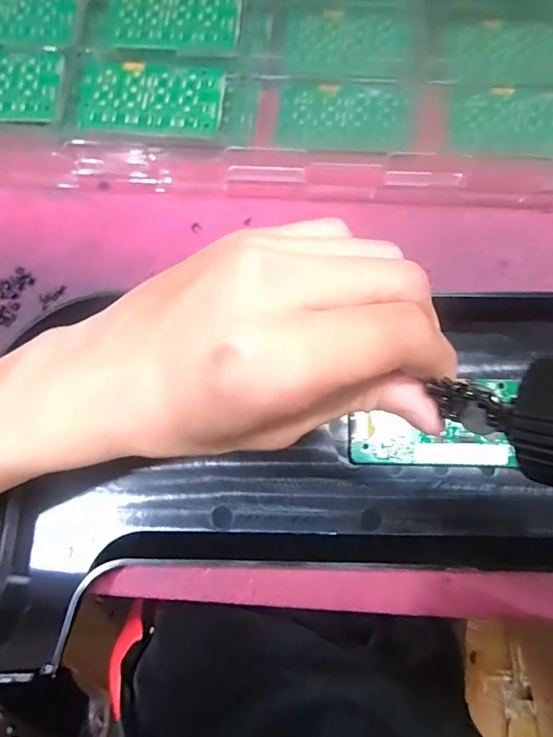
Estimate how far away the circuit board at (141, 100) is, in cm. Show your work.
Edge pixels: (78, 92), (223, 105)
Physical size ≈ 9.5 cm
Size in the image = √((223 - 78)² + (105 - 92)²) = 146 px
Focal length ≈ 460 px
Depth = focal length · physical size / size in the image = 460 · 9.5 / 146 = 29.9 cm
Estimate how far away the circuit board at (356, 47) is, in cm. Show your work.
Edge pixels: (283, 42), (413, 45)
Physical size ≈ 9.3 cm
Size in the image = √((413 - 283)² + (45 - 42)²) = 130 px
Depth = focal length · physical size / size in the image = 460 · 9.3 / 130 = 32.9 cm
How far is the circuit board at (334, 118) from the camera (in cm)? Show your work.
Edge pixels: (278, 115), (410, 119)
Physical size ≈ 9.1 cm
Size in the image = √((410 - 278)² + (119 - 115)²) = 132 px
Depth = focal length · physical size / size in the image = 460 · 9.1 / 132 = 31.7 cm
